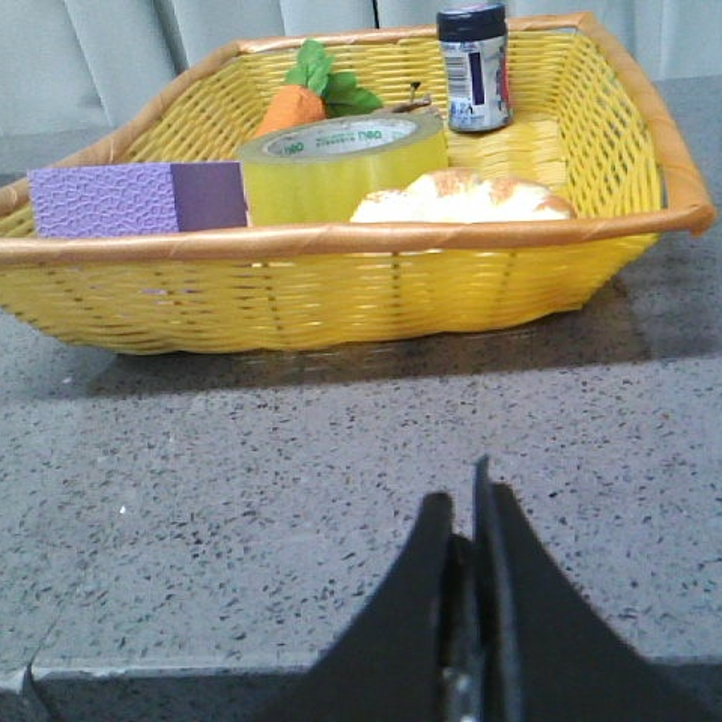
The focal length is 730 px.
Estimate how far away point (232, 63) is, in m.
0.54
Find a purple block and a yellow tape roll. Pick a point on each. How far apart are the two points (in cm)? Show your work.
Purple block: pixel (128, 197), depth ≈ 28.8 cm
Yellow tape roll: pixel (343, 166), depth ≈ 34.3 cm
Offset in the image plane ≈ 7.9 cm
Depth offset = 34.3 - 28.8 = 5.5 cm
Total distance = √(offset in the image plane² + depth offset²) = √(7.9² + 5.5²) = 9.6 cm
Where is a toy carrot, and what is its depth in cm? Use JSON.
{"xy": [292, 101], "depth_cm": 51.5}
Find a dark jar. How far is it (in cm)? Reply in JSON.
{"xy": [473, 65], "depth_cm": 50.8}
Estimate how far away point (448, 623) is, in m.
0.08
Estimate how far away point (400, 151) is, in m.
0.35
